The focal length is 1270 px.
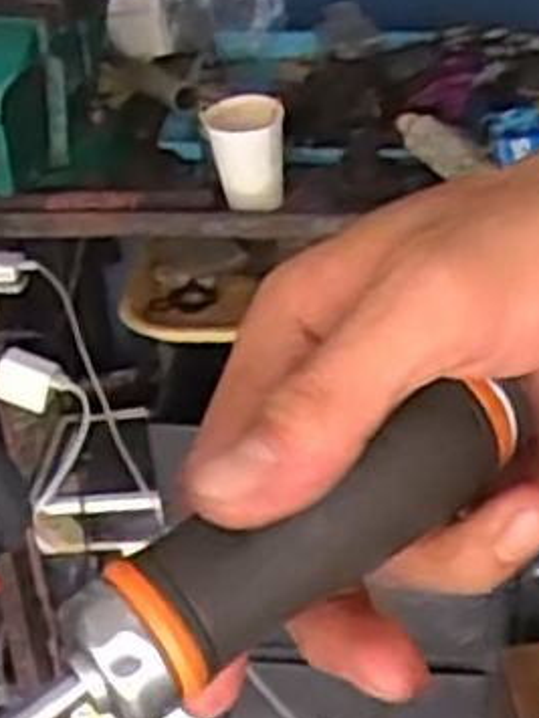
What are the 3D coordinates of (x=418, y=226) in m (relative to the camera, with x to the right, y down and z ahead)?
(0.032, -0.028, 0.268)

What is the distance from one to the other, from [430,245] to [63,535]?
1.279 metres

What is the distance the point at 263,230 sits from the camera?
1.132 metres

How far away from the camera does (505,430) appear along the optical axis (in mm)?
281

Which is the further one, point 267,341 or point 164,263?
point 164,263

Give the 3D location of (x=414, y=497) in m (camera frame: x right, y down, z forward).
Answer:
(0.031, 0.030, 0.274)

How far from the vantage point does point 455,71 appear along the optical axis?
1289 millimetres

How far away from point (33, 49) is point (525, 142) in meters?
0.436

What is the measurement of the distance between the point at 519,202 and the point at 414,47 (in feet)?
3.652

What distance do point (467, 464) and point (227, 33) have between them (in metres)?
1.226

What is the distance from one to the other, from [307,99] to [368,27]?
0.534ft

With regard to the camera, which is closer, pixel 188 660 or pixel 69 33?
pixel 188 660

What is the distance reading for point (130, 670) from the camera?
0.808ft

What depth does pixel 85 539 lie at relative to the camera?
1493 mm

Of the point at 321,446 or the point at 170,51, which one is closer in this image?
the point at 321,446

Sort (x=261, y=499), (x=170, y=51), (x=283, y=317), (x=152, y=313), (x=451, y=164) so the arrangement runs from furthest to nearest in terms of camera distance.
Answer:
(x=170, y=51) → (x=152, y=313) → (x=451, y=164) → (x=283, y=317) → (x=261, y=499)

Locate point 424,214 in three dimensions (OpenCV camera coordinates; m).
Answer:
(0.034, -0.031, 0.272)

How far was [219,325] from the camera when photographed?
121.2 cm

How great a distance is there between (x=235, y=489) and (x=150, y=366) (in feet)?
4.565

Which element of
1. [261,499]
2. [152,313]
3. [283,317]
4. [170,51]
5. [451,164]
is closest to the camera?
[261,499]

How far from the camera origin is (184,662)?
0.252m

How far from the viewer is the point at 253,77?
1.459m

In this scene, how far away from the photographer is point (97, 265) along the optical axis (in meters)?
1.652
